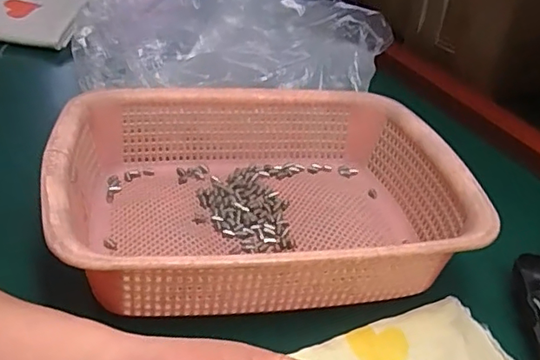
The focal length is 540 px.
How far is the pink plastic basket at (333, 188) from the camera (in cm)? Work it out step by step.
Edge pixels: (40, 219), (500, 222)
Actual size ≈ 34.5 cm
Apparent size = √((500 − 40)² + (222 − 219)²) = 460 px
Depth = focal length × actual size ÷ apparent size = 540 × 34.5 ÷ 460 = 40.5 cm
